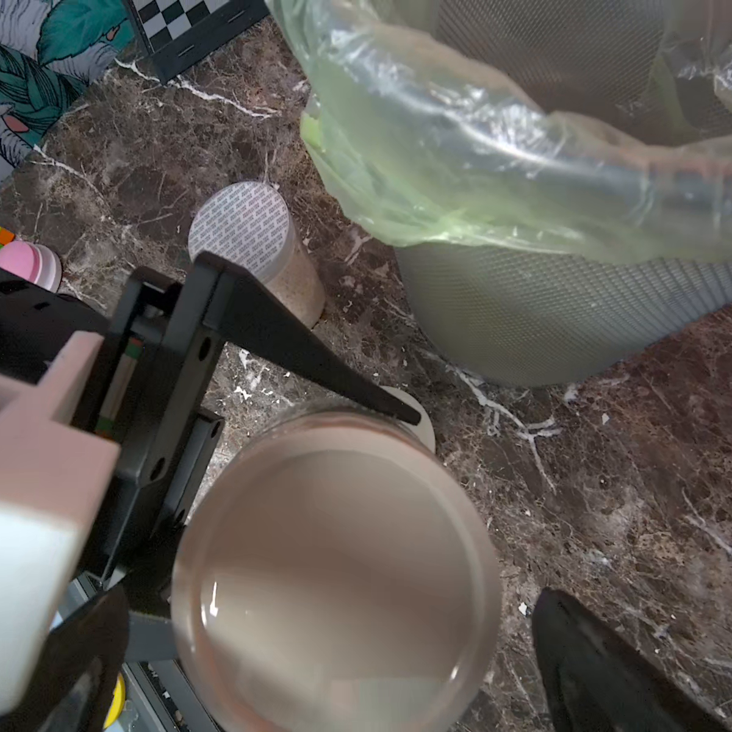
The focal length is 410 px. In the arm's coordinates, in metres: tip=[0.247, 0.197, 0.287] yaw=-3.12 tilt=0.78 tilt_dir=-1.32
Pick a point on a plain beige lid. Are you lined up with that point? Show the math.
Plain beige lid: pixel (337, 571)
Spot straight below the gripper: (337, 601)
Gap right in the image ≈ 0.000 m
Gap up in the image ≈ 0.007 m
Image right, in the arm's axes = (cos(yaw), sin(yaw)) = (cos(-3.12), sin(-3.12)) = (-1.000, -0.022)
Image up, in the arm's axes = (-sin(yaw), cos(yaw)) = (0.022, -1.000)
Move = gap right · image right + gap up · image up = 0.000 · (-1.000, -0.022) + 0.007 · (0.022, -1.000) = (0.000, -0.007) m
Goal = tip + move = (0.247, 0.197) + (0.000, -0.007) = (0.247, 0.190) m
Length of the move = √(0.000² + (-0.007)²) = 0.007 m
Lined up (within 0.02 m)? 0.007 < 0.02, so yes
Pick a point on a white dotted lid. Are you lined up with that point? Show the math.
White dotted lid: pixel (244, 230)
Spot straight below the gripper: (337, 601)
Gap right in the image ≈ -0.101 m
Gap up in the image ≈ 0.209 m
Image right, in the arm's axes = (cos(yaw), sin(yaw)) = (cos(-3.12), sin(-3.12)) = (-1.000, -0.022)
Image up, in the arm's axes = (-sin(yaw), cos(yaw)) = (0.022, -1.000)
Move = gap right · image right + gap up · image up = -0.101 · (-1.000, -0.022) + 0.209 · (0.022, -1.000) = (0.106, -0.207) m
Goal = tip + move = (0.247, 0.197) + (0.106, -0.207) = (0.353, -0.010) m
Length of the move = √(0.106² + (-0.207)²) = 0.233 m
Lined up (within 0.02 m)? 0.233 ≥ 0.02, so no
